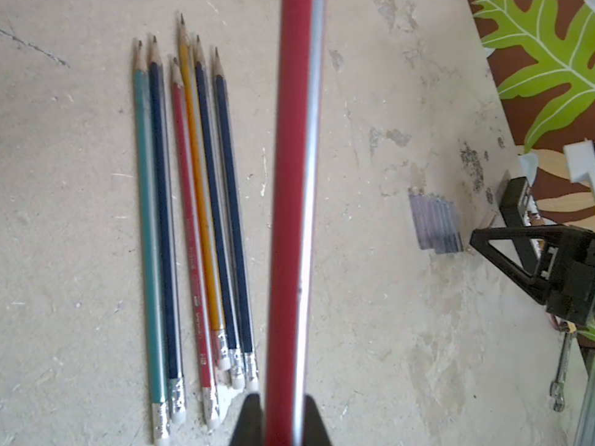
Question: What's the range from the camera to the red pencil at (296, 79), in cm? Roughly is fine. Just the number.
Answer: 6

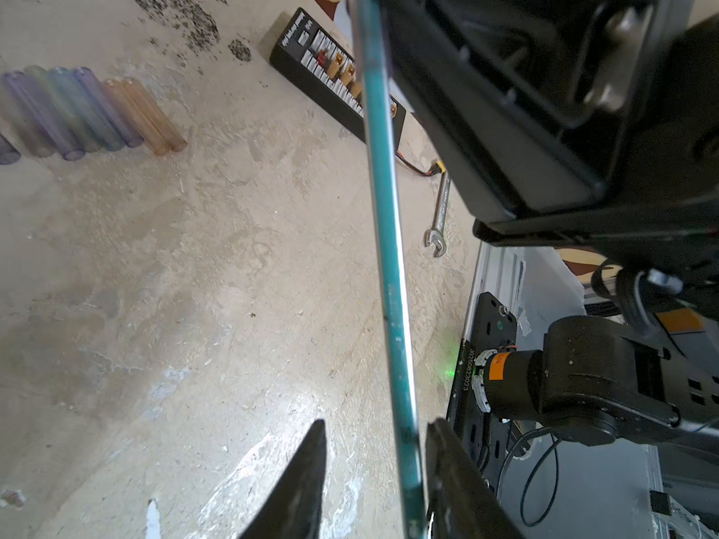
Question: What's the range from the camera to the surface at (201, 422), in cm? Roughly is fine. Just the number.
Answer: 19

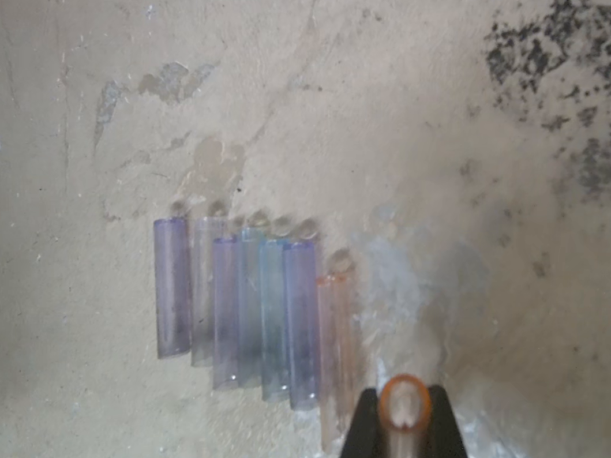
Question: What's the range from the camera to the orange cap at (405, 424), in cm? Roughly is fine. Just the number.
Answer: 8

